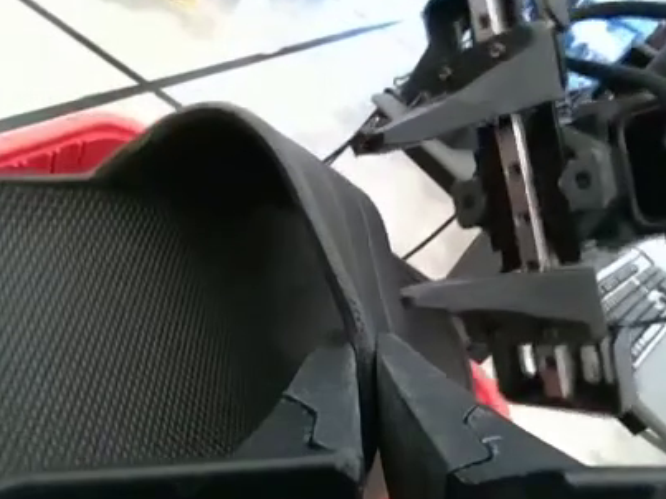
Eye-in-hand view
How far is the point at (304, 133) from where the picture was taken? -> 301.0 centimeters
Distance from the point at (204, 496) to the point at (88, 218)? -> 11.6 centimeters
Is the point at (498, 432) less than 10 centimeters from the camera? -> Yep
